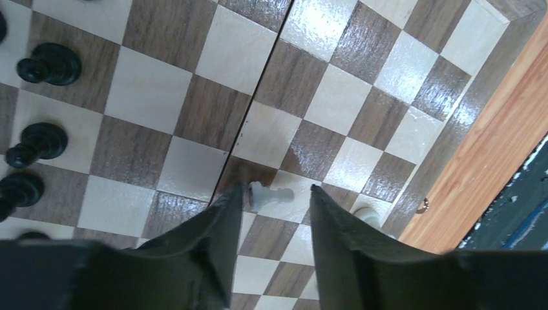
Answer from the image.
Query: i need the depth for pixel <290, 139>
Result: 15.0cm.
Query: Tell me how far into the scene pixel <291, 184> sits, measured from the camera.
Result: 16.1cm.
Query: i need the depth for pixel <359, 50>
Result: 14.0cm.
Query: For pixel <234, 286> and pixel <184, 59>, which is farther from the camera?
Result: Pixel <234, 286>.
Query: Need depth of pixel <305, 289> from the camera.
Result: 20.2cm.
